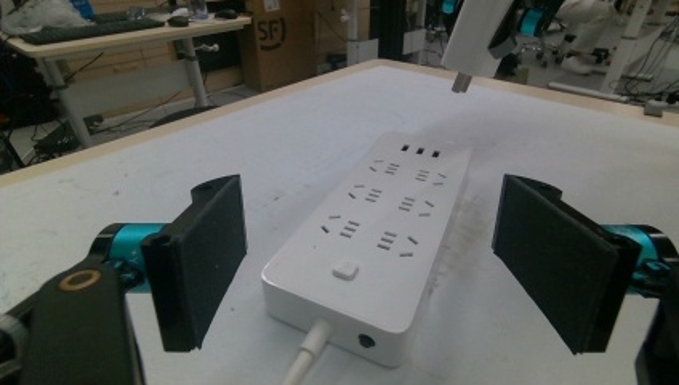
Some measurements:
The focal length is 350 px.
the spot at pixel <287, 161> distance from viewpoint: 36.1 cm
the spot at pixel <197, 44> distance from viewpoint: 205.7 cm
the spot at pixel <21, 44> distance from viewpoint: 106.3 cm
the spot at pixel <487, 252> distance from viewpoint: 24.7 cm
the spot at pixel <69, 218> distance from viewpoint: 28.7 cm
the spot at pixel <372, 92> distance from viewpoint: 54.3 cm
